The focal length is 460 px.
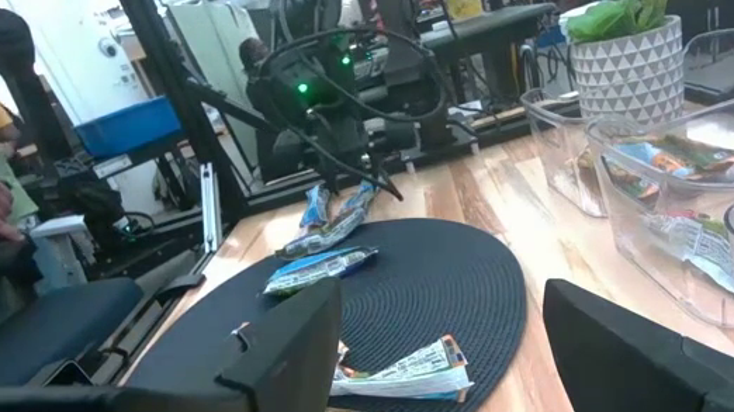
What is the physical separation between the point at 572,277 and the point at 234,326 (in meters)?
0.33

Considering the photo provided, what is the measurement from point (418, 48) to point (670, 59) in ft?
1.06

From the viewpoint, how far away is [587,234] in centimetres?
41.5

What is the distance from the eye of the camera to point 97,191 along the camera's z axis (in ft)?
2.63

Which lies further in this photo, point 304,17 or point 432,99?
point 432,99

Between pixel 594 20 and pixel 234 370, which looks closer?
pixel 234 370

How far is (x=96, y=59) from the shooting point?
406.9cm

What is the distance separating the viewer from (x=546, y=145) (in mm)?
537

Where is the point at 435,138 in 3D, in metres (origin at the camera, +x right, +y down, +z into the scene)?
(0.112, -0.109, 0.740)

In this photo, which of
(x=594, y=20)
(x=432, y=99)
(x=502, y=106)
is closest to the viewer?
(x=594, y=20)

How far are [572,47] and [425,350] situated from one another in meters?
0.49

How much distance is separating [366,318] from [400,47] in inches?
16.51

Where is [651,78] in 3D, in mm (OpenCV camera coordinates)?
(358, -161, 550)

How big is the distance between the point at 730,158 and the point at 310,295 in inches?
19.53

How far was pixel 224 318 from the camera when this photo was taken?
1.640ft

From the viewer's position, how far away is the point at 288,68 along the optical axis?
0.50 meters

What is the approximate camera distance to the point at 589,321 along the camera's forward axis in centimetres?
8.1

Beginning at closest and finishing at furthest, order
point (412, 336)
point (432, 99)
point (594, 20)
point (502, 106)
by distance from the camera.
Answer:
point (412, 336)
point (594, 20)
point (432, 99)
point (502, 106)

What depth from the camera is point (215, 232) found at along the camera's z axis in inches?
28.19

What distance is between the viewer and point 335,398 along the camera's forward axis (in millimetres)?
323

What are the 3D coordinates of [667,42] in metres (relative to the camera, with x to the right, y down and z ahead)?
(0.370, -0.201, 0.538)

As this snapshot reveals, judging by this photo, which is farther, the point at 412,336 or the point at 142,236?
the point at 142,236

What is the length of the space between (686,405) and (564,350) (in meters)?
0.04
